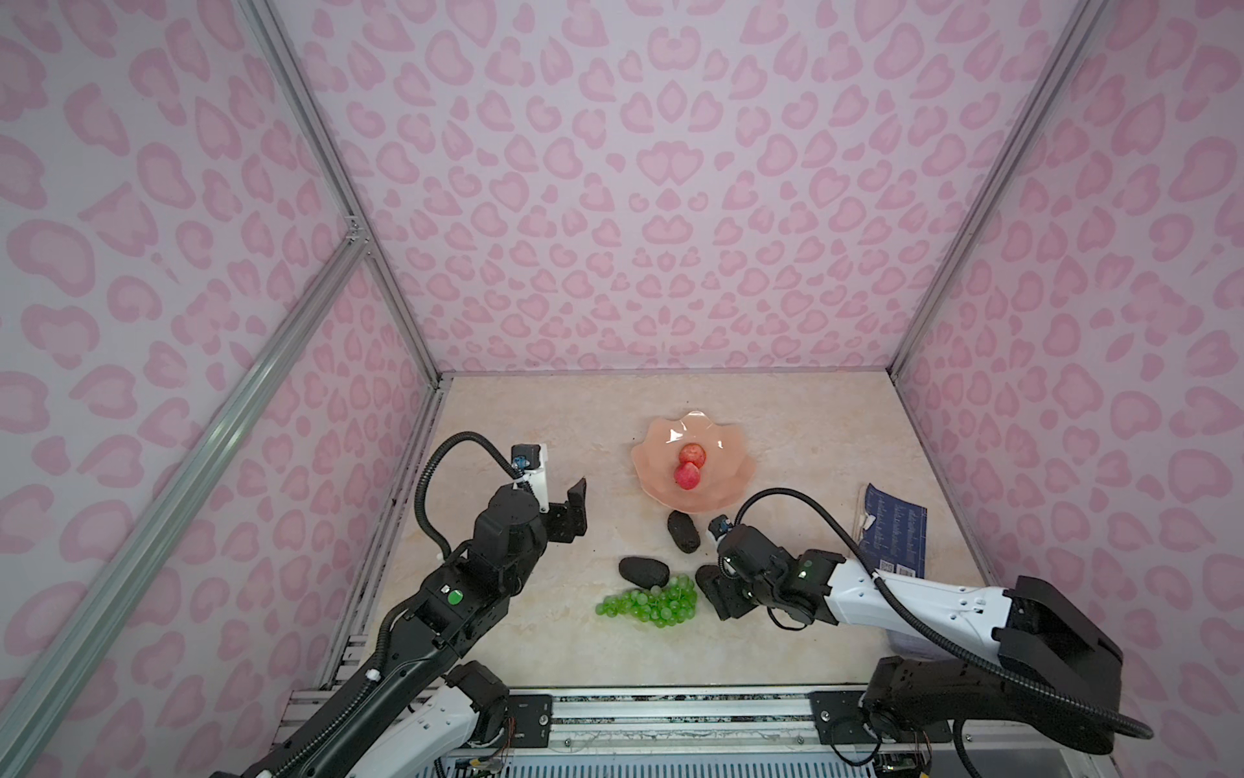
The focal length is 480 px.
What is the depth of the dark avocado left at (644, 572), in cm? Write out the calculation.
Physical size ≈ 9.4 cm
Edge pixels: (619, 566), (669, 579)
Size in pixels = √((669 − 619)² + (579 − 566)²) = 52 px
Distance = focal length × physical size ÷ size in pixels = 480 × 9.4 ÷ 52 = 86.8 cm
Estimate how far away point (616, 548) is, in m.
0.935
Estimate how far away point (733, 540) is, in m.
0.677
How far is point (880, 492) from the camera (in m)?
0.989
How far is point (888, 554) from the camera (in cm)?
91.3
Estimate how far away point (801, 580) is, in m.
0.608
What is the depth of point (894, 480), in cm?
103.3
